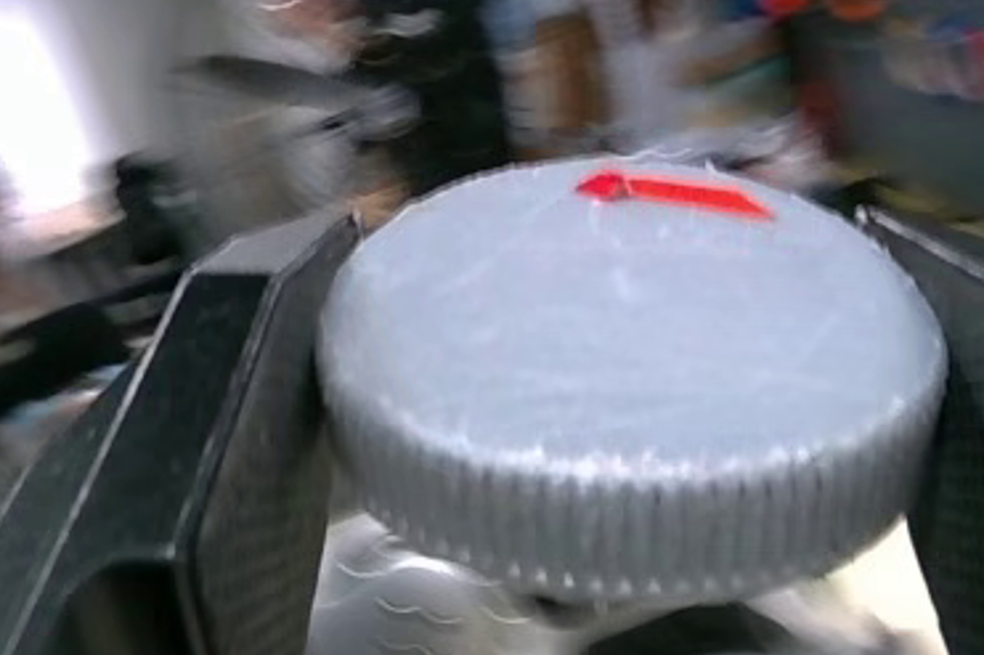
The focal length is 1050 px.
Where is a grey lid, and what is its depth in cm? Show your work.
Location: (627, 375)
Endpoints: (319, 346), (931, 428)
Apparent span = √((931 - 319)² + (428 - 346)²) = 617 px
Real span ≈ 4.5 cm
Distance from the camera = focal length × real span / apparent span = 1050 × 4.5 / 617 = 7.7 cm
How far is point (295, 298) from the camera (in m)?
0.08
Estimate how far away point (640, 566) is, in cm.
6.7
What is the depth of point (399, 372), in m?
0.08
